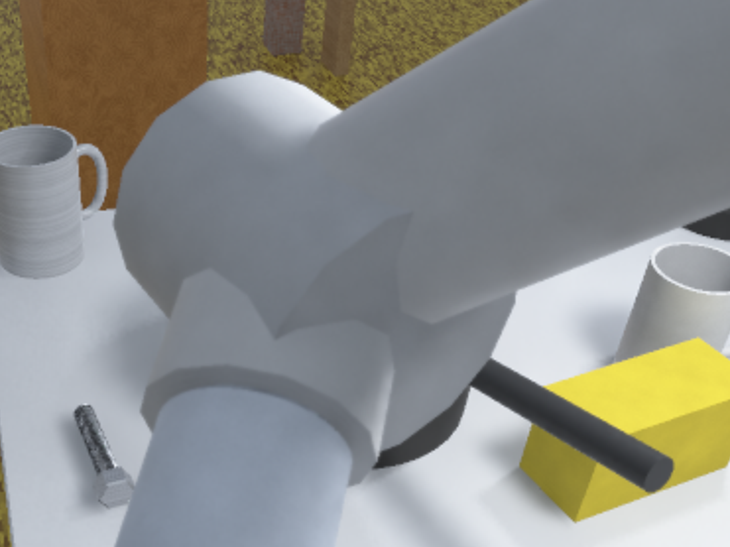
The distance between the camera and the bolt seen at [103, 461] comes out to 0.66 meters.
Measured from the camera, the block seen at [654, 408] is 0.69 meters away.
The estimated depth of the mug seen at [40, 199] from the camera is 0.83 meters.
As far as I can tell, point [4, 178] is 0.81 meters from the camera.
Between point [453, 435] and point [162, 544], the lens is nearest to point [162, 544].
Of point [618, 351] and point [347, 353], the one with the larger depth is point [618, 351].
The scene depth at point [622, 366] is 0.73 meters.
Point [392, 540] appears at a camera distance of 0.67 meters.
